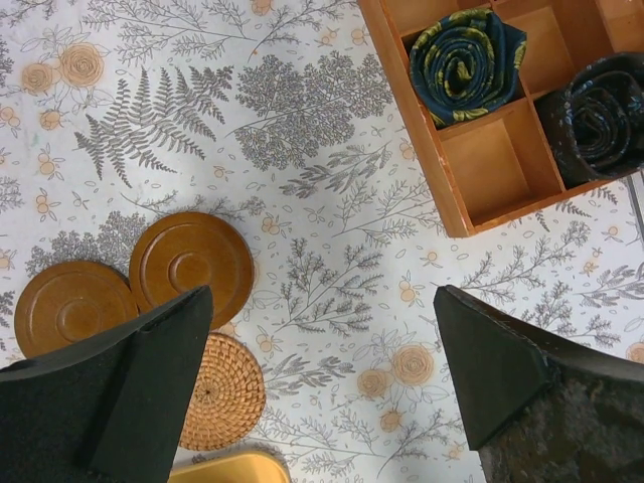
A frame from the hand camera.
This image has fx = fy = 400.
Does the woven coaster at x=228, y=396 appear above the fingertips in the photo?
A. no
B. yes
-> A. no
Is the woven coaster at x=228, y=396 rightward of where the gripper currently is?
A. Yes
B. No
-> B. No
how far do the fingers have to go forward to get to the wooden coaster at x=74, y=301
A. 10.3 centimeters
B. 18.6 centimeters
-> A. 10.3 centimeters
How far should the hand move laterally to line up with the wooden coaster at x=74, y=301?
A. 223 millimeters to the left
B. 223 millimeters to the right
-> A. 223 millimeters to the left
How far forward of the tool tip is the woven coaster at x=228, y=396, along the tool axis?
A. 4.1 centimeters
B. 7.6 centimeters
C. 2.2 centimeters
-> A. 4.1 centimeters
